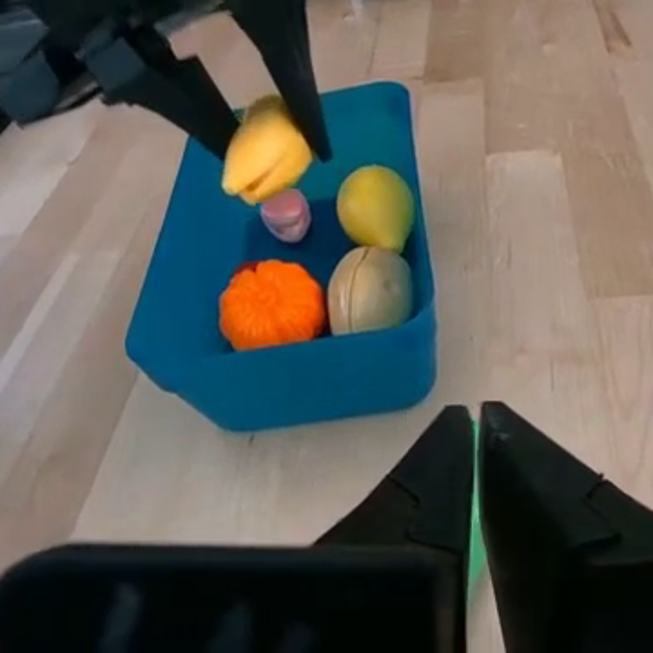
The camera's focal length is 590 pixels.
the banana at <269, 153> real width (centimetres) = 3.7
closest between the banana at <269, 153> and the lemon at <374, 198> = banana
